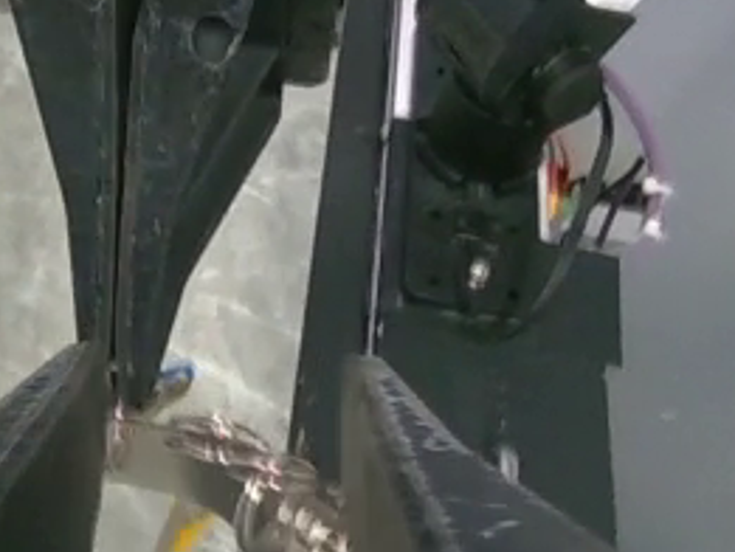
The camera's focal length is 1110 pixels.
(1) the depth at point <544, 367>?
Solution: Approximately 54.7 centimeters.
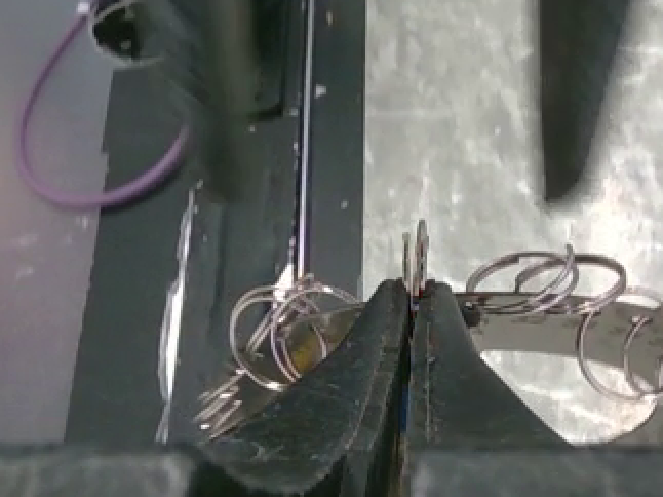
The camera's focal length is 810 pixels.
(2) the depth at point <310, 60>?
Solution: Approximately 52.9 centimeters.
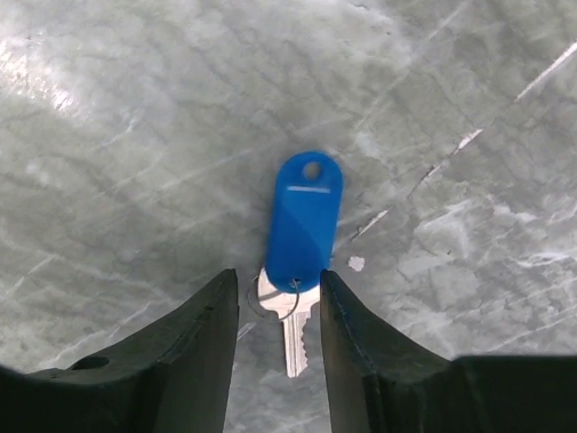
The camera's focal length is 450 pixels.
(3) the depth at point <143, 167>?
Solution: Approximately 13.4 centimeters.
